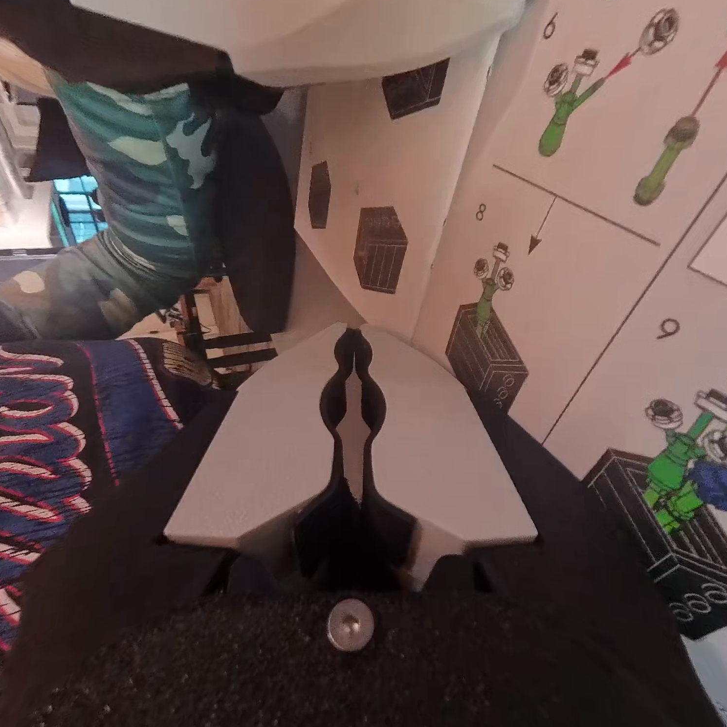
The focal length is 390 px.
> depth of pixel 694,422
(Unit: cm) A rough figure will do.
~6 cm
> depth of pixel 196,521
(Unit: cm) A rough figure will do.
~7 cm
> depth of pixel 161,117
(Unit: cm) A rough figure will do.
~20 cm
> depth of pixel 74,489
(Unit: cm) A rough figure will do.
~20 cm
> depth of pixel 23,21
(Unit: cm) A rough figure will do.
~9 cm
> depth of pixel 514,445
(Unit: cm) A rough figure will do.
~8 cm
